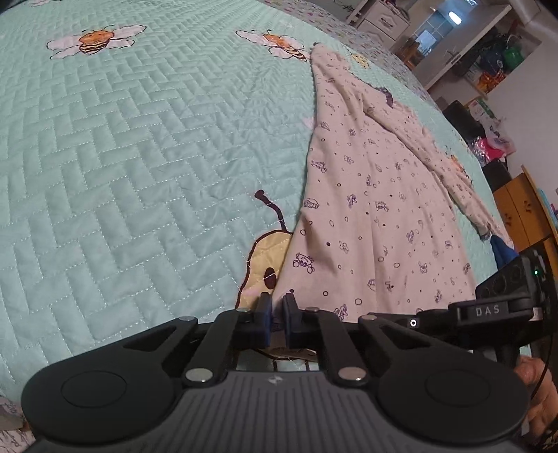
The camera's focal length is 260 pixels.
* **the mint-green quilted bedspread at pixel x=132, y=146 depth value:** 16.2 centimeters
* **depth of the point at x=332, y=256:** 18.3 centimeters
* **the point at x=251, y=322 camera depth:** 10.1 centimeters
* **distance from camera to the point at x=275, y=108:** 26.3 centimeters
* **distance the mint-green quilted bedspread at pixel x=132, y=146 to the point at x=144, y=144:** 1.0 centimeters
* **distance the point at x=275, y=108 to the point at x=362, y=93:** 25.3 centimeters
